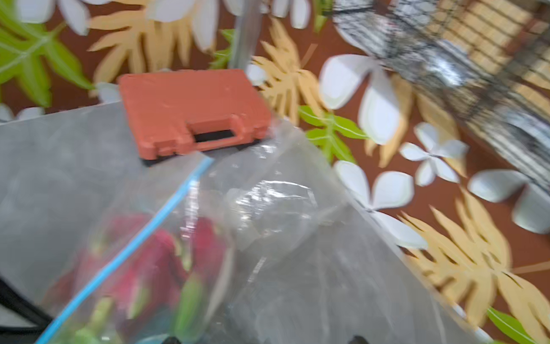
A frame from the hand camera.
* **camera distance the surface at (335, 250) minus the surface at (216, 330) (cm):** 13.6
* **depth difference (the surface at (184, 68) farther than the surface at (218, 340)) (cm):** 33.1
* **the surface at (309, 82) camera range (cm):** 63.0
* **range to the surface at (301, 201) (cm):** 54.6
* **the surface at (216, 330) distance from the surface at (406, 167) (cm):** 40.1
